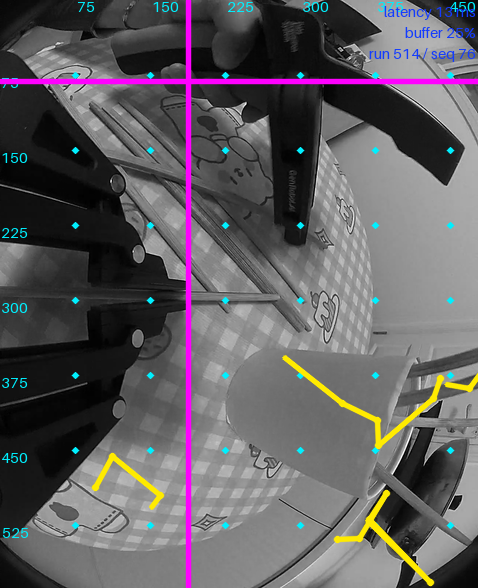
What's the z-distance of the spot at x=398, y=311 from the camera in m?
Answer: 1.31 m
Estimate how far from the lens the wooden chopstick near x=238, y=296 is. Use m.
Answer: 0.15 m
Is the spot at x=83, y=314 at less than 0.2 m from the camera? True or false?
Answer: true
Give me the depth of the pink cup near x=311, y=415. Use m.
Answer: 0.09 m
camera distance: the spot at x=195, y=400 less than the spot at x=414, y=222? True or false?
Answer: true
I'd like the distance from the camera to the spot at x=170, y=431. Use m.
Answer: 0.12 m
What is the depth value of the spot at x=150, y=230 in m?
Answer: 0.13 m
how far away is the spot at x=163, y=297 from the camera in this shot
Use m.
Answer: 0.12 m
